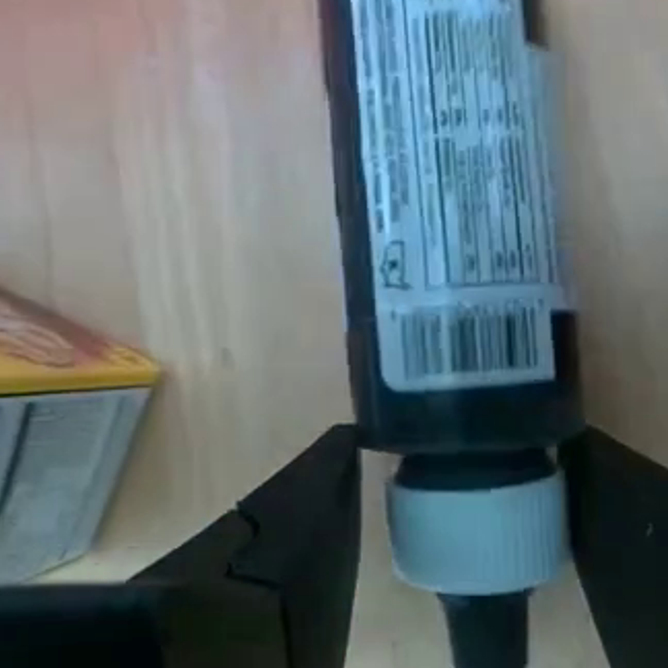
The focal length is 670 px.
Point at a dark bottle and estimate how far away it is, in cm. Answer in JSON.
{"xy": [452, 201], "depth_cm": 8.7}
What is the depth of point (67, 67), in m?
0.144
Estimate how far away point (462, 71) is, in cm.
8.7
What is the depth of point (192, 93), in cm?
13.7
